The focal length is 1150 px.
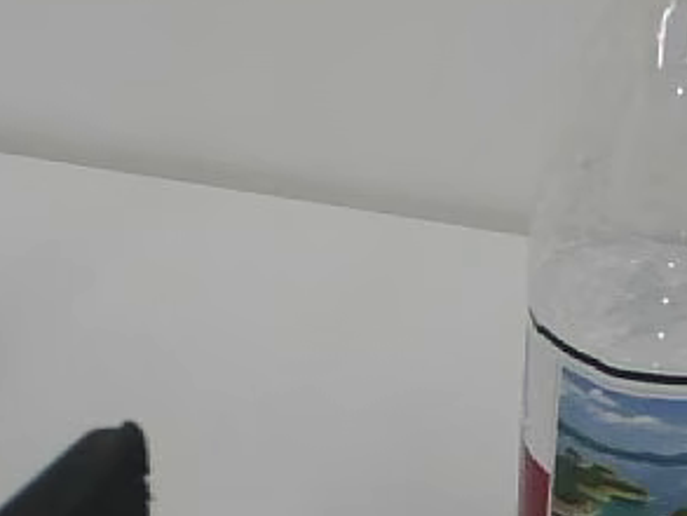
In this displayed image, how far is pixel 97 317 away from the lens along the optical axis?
470mm

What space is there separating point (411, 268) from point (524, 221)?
2.80 inches

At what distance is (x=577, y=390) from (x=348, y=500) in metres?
0.15

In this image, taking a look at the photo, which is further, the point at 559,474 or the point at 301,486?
the point at 301,486

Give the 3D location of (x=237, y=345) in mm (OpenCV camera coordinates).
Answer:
(-41, 34, 451)

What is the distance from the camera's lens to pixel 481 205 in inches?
21.46

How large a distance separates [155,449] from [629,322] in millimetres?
215

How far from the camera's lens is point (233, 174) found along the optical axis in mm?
588

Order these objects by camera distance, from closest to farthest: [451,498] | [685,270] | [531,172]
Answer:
[685,270] → [451,498] → [531,172]

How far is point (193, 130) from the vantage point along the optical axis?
584 mm

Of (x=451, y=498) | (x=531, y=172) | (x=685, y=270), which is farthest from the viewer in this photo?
(x=531, y=172)

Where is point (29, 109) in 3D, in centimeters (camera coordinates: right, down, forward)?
(-16.3, -7.8, 61.3)

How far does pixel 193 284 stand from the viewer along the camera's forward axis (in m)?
0.49

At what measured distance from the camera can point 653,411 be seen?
225mm

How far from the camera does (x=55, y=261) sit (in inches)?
20.16

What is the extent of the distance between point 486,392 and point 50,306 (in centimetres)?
18.4

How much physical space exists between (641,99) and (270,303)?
280 mm

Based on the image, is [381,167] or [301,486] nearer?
[301,486]

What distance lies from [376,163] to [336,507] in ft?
0.74

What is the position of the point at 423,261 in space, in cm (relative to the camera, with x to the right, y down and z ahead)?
(3.5, 0.2, 50.8)

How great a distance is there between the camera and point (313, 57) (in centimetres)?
53.9

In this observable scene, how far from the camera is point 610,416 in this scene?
22.9 centimetres

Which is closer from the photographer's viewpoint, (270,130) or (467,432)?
(467,432)
